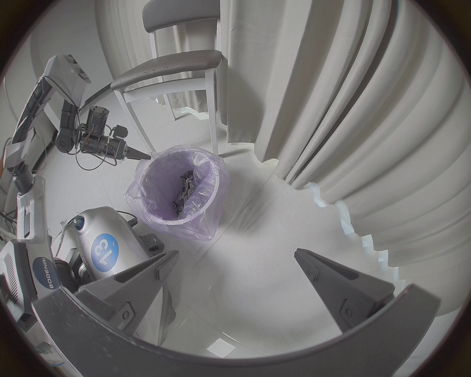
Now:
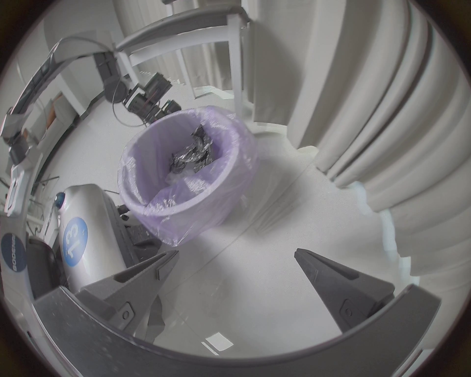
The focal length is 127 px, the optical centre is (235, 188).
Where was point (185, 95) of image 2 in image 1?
[165, 115]
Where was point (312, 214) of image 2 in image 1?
[276, 211]
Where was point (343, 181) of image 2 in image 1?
[298, 184]
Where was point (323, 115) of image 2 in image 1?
[279, 138]
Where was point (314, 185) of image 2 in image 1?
[277, 189]
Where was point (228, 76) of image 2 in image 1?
[203, 102]
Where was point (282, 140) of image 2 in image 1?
[251, 155]
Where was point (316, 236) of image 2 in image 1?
[281, 227]
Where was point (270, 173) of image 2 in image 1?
[242, 184]
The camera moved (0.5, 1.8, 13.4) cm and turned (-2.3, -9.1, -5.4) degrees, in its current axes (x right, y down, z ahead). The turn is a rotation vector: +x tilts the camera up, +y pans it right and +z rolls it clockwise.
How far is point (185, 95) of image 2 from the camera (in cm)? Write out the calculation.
In image 1: (165, 115)
Lens distortion: too large to triangulate
Estimated depth ≈ 73.5 cm
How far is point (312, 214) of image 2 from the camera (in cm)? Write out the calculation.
In image 1: (276, 211)
Lens distortion: too large to triangulate
Estimated depth ≈ 36.5 cm
